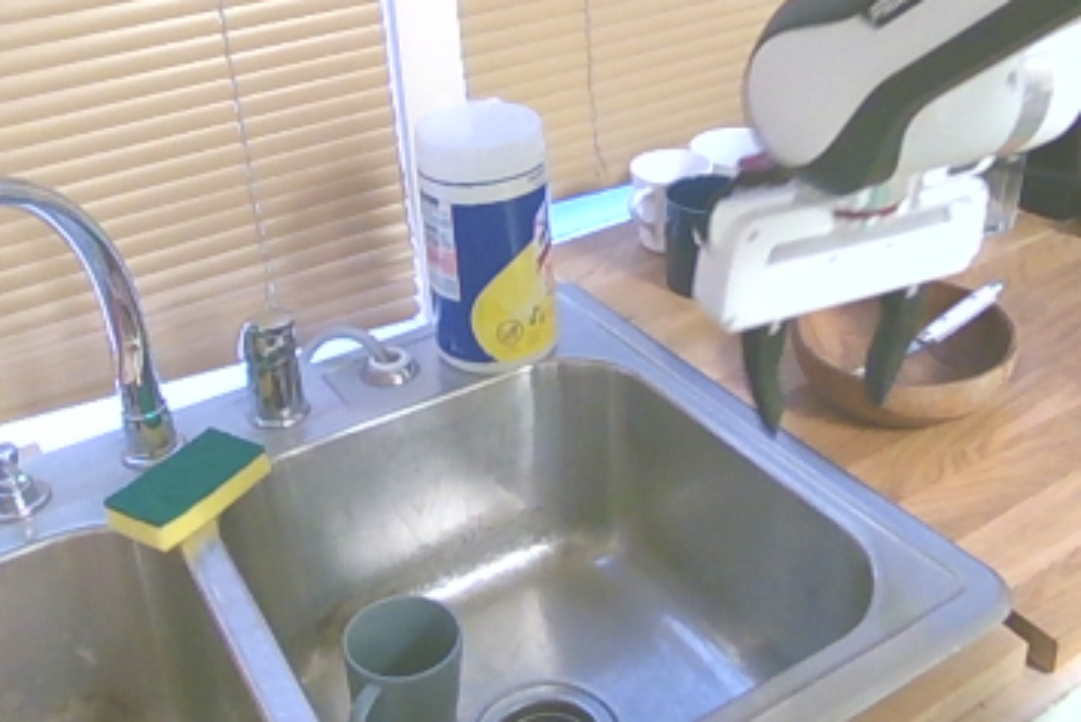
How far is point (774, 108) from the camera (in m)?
0.568
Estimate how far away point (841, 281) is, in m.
0.738
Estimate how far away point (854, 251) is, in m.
0.732
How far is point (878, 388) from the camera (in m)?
0.810
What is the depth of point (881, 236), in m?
0.740
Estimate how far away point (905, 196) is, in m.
0.698
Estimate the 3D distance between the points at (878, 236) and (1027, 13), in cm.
29.8
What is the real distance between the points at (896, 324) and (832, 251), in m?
0.095
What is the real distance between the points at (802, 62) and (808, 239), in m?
0.191
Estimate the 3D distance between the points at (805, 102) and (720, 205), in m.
0.153
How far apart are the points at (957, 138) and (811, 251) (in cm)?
17.0
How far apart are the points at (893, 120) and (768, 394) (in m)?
0.286
